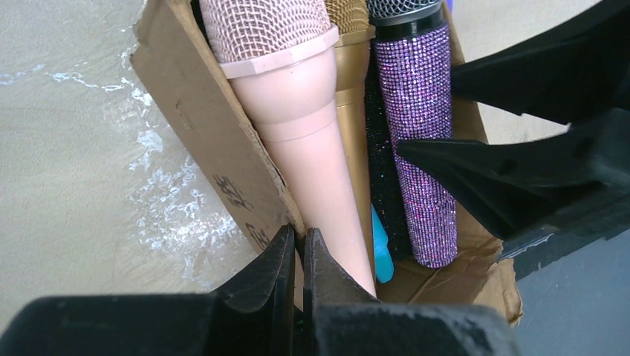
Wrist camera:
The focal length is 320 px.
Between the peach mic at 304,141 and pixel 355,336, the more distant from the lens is the peach mic at 304,141.
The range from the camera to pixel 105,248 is twenty-six centimetres.
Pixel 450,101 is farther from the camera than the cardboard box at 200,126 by five centimetres.
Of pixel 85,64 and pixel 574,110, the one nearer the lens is pixel 574,110.
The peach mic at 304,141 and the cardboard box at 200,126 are five centimetres apart.
